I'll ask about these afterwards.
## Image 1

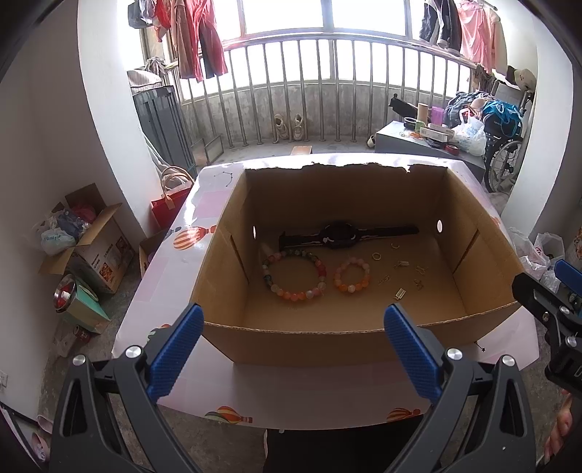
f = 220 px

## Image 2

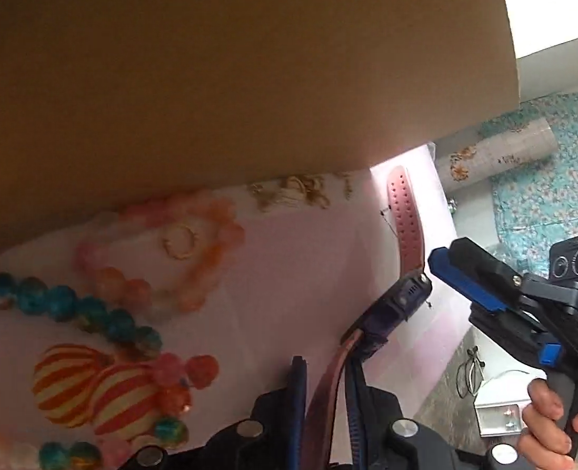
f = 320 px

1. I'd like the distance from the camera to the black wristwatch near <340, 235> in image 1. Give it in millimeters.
~325 millimeters
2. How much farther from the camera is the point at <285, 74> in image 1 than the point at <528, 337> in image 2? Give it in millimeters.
1386 millimeters
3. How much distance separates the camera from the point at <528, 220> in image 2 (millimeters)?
~1330 millimeters
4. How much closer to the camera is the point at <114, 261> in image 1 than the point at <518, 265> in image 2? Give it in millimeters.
428 millimeters
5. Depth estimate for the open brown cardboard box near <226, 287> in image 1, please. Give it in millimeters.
~214 millimeters
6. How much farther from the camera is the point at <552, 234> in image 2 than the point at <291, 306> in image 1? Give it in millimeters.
977 millimeters
